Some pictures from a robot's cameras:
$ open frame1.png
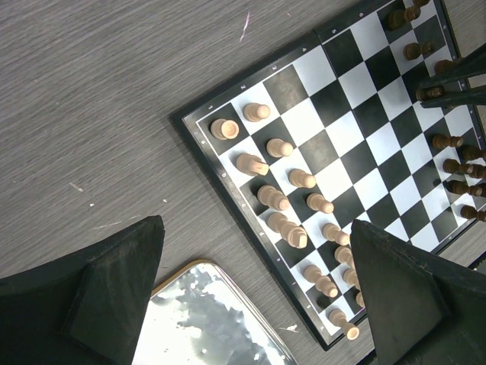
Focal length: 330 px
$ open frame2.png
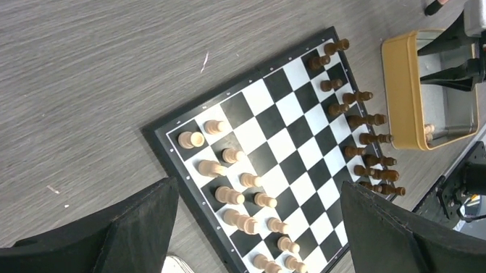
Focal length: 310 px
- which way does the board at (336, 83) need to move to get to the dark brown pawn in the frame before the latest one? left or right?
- right
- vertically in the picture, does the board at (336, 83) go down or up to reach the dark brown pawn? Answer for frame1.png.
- down
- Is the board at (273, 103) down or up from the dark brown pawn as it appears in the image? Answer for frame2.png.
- down
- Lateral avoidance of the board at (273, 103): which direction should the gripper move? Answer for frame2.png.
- left
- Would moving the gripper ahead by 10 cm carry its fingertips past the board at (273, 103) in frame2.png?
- no
